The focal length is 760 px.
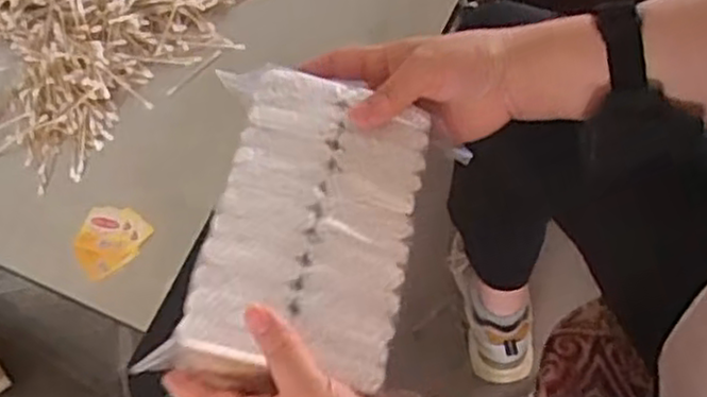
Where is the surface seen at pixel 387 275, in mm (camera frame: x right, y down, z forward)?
(20, 44, 440)

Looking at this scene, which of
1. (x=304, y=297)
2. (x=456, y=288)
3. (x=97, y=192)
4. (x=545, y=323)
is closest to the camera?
(x=304, y=297)

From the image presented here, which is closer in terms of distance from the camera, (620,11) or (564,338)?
(620,11)

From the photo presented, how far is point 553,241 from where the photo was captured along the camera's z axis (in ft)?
2.850

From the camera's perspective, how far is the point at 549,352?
0.643 metres

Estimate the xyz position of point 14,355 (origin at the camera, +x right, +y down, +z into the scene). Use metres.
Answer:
(-0.487, 0.225, 1.098)

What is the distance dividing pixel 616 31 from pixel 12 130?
0.569 metres

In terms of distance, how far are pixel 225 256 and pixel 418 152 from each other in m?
0.137

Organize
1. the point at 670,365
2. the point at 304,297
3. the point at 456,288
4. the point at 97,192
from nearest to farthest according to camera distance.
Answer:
the point at 304,297, the point at 670,365, the point at 97,192, the point at 456,288

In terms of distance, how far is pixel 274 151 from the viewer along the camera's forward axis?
469mm

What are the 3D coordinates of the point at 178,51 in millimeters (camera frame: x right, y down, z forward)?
(-178, -150, 777)

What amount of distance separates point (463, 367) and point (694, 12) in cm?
69.7

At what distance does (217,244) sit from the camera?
1.436 ft

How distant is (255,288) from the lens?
42.6cm

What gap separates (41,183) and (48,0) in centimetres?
19.8

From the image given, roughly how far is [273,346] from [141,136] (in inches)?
16.14

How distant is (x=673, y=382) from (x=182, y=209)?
0.440m

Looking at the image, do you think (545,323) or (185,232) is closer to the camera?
(185,232)

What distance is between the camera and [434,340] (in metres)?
1.077

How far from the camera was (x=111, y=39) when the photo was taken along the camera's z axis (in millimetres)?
765

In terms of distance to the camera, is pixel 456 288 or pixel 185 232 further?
pixel 456 288

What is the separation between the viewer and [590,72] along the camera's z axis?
48.4 cm

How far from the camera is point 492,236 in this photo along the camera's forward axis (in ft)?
2.709
